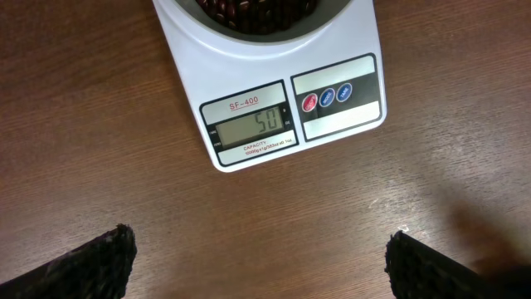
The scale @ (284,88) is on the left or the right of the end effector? right
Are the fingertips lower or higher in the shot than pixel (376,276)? higher
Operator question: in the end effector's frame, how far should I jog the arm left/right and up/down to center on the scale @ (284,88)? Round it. 1 in to the right and 1 in up
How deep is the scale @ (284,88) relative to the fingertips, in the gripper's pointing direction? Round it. approximately 5 in
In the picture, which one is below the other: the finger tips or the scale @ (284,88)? the finger tips
